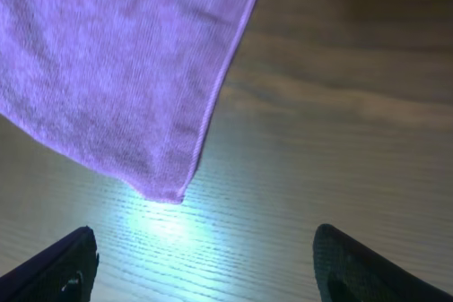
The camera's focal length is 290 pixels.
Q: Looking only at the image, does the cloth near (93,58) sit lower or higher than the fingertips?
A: Higher
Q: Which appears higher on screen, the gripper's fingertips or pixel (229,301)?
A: The gripper's fingertips
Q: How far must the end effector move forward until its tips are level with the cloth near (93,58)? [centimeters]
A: 15.6 cm
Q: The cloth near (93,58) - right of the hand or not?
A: No
